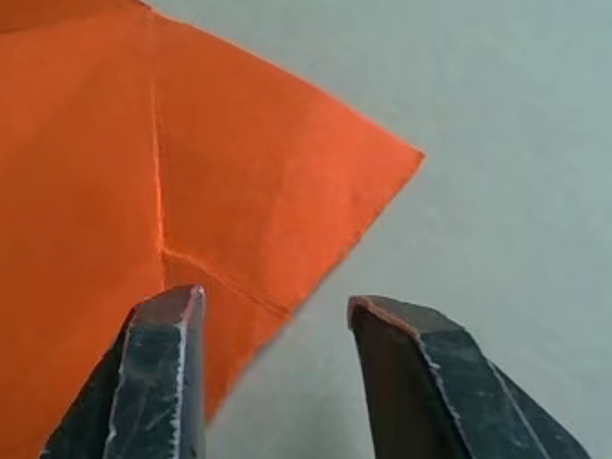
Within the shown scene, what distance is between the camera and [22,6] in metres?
0.165

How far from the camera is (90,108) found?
15.1cm

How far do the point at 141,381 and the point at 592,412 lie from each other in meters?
0.072

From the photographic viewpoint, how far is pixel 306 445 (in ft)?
0.371

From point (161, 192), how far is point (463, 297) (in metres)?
0.060

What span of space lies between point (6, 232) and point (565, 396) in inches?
4.17

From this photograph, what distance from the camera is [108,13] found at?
162 millimetres

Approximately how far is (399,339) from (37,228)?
8.5 cm

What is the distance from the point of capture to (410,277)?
0.124 meters

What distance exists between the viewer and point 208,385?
0.395 ft

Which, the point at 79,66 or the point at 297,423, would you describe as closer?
the point at 297,423

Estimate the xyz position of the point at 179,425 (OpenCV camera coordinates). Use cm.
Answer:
(-1.2, 1.8, 6.5)

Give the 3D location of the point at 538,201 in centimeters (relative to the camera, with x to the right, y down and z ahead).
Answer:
(3.9, -0.5, 12.6)

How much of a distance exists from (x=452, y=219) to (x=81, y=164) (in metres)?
0.075

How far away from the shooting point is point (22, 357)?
5.00 inches

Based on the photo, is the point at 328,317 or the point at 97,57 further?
the point at 97,57

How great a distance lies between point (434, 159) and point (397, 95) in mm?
15

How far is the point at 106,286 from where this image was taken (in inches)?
5.17

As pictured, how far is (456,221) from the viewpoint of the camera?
12.7cm

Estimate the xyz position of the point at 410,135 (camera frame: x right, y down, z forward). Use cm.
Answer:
(1.9, -1.7, 13.5)

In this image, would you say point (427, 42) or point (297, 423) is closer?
point (297, 423)
